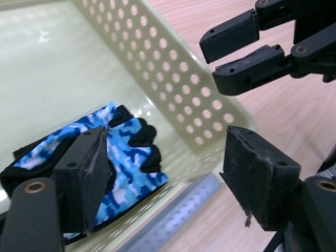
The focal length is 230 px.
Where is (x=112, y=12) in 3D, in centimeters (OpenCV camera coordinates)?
(-5.9, -12.2, 23.9)

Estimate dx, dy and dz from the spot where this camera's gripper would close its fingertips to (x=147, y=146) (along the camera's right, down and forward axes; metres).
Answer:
(-0.019, 0.011, 0.096)

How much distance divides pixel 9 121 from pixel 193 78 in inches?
6.61

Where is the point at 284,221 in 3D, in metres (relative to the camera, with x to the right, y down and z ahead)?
(0.037, 0.030, 0.076)

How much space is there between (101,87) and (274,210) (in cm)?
21.2

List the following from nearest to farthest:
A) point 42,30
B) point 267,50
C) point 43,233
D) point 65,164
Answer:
point 43,233
point 65,164
point 267,50
point 42,30

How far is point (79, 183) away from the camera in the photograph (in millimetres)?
68

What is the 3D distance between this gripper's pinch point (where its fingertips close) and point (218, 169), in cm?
5.5

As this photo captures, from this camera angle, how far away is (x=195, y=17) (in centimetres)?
37.8

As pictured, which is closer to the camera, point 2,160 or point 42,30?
point 2,160

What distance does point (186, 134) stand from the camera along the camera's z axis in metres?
0.244

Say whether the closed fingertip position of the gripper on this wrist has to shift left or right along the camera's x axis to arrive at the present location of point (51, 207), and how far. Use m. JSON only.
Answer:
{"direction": "left", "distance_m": 0.030}

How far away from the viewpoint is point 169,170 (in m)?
0.232

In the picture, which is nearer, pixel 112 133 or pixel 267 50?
pixel 267 50

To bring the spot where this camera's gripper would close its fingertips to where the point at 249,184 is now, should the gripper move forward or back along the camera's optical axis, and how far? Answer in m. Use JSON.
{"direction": "back", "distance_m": 0.031}

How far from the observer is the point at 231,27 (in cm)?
16.1

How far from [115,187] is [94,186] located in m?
0.104

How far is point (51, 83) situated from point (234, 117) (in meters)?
0.180

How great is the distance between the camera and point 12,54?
220mm

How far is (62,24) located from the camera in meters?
0.262

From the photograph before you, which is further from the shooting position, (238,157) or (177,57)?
(177,57)

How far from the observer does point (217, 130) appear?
0.700 feet

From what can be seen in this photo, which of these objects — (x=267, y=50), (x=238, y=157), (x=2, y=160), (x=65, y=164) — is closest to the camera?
(x=65, y=164)

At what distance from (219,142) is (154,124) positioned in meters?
0.073

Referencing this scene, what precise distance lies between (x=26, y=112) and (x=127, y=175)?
0.111m

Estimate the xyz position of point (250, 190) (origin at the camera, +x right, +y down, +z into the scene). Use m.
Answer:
(0.029, 0.023, 0.083)

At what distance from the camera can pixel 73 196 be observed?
0.068 meters
